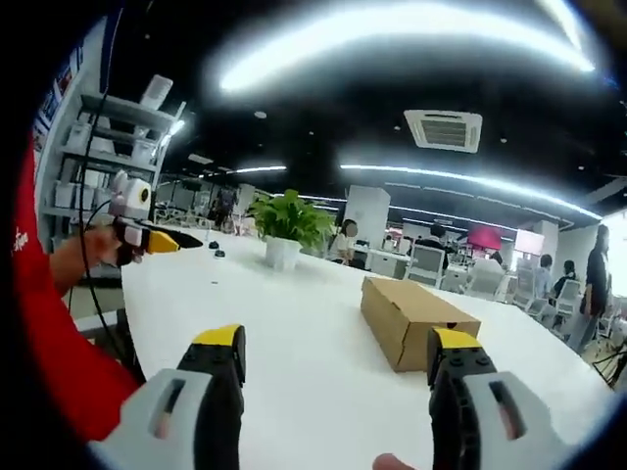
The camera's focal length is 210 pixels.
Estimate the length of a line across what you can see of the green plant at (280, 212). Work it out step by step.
Actual size ≈ 37.0 cm
Edges: (251, 205), (332, 227)
Size in pixels = √((332 - 251)² + (227 - 205)²) = 84 px
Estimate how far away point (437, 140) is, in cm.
233.4
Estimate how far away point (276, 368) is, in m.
0.240
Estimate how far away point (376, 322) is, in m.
0.403
